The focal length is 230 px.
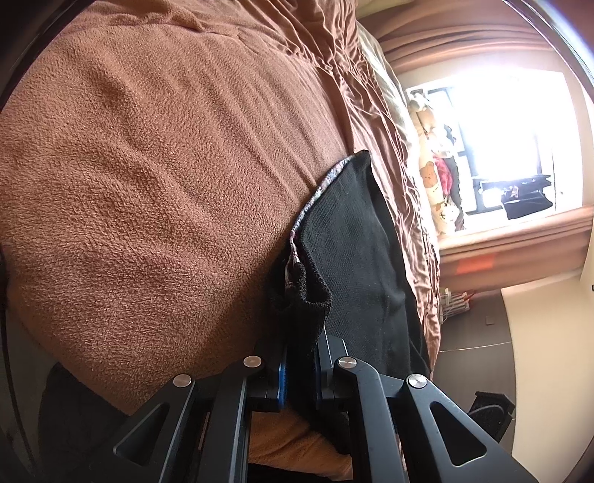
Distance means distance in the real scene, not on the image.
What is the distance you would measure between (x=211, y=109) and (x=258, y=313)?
12.6 cm

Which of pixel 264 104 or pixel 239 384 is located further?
pixel 264 104

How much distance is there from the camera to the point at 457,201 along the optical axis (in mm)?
1605

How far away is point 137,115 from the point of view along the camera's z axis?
0.227ft

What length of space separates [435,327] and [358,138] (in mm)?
774

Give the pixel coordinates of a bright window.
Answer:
(501, 130)

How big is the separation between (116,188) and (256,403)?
0.304 ft

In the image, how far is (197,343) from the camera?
84mm

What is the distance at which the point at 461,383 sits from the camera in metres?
1.247

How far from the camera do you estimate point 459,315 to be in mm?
1746

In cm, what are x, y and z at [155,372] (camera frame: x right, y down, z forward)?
(-5.5, 4.4, 6.7)

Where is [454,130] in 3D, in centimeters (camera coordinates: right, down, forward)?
(165.6, -133.1, 170.2)

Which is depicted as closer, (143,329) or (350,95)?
(143,329)

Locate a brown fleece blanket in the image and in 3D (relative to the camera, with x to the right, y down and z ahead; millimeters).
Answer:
(149, 167), at (-62, -37, 75)

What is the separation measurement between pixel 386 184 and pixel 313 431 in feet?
1.725

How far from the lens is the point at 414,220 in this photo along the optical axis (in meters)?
0.633

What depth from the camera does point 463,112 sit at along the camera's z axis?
1.527 m

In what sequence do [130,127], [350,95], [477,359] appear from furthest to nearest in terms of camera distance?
[477,359] > [350,95] > [130,127]

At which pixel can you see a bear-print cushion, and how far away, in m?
(434,178), 1.481 m

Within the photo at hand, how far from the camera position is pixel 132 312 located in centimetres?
6.4
